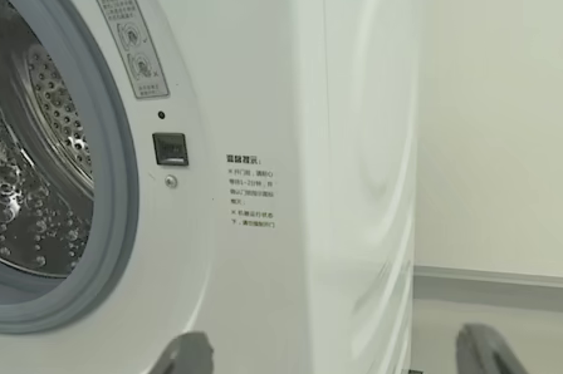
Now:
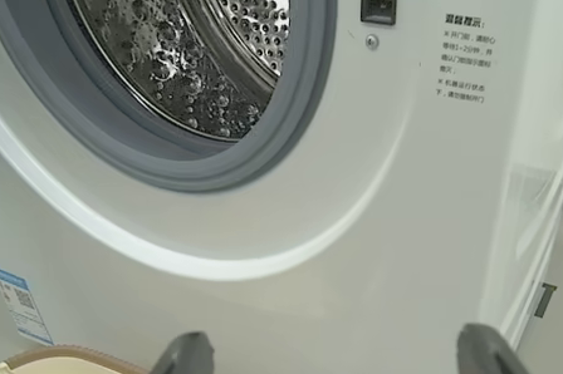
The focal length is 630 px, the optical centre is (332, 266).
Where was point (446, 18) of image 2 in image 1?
[227, 158]
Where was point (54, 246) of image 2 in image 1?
out of view
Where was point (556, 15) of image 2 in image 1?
[327, 146]
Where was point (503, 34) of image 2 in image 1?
[278, 168]
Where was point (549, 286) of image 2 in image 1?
[415, 372]
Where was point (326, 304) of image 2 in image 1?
out of view
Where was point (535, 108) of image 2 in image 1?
[330, 224]
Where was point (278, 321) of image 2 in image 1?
out of view
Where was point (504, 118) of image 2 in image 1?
[295, 238]
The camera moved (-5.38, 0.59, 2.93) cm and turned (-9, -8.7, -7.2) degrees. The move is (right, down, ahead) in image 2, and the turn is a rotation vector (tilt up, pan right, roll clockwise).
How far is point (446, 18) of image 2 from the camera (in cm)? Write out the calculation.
Same point in image 1: (227, 158)
Lens distortion: small
Without the rotation = (227, 158) rotated by (9, 8.7, 7.2) degrees = (342, 48)
Shift in x = 342 − 446 = -104 px
Pixels from centre = 342 − 332 = 10 px
Depth = (focal length × move right − pixels from centre × move ahead) / shift = (630 × (-5.38) − 10 × 2.93) / (-104) = (-3389.4 − 29.3) / (-104) = -3418.7 / (-104) = 32.9 cm
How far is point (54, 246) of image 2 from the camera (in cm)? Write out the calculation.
Same point in image 1: out of view, so can't triangulate
Depth by eye ≈ 63.7 cm
